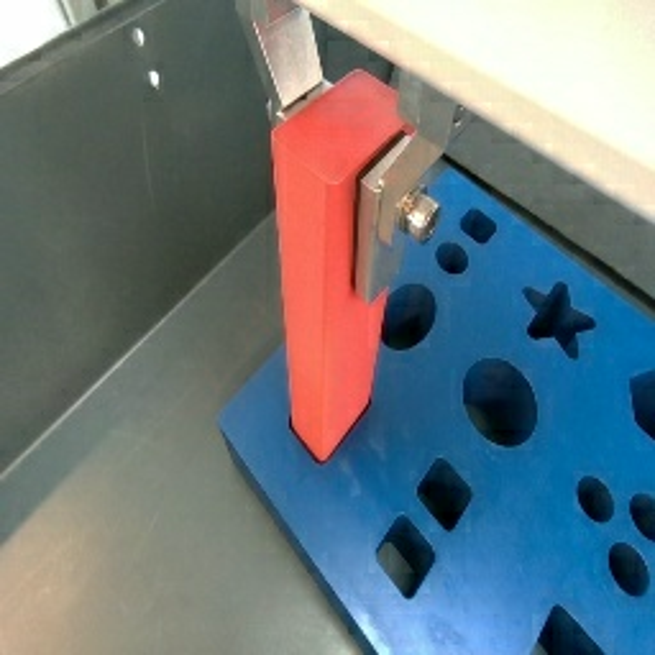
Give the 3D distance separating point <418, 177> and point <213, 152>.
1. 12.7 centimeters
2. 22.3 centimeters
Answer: 2.
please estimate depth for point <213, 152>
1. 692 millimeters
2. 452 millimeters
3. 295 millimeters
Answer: 3.
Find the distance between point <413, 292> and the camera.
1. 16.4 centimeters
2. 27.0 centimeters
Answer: 2.
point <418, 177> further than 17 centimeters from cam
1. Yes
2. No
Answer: 2.
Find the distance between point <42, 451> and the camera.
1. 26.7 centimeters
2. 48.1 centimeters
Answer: 1.
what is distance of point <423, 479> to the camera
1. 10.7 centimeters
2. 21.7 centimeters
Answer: 2.
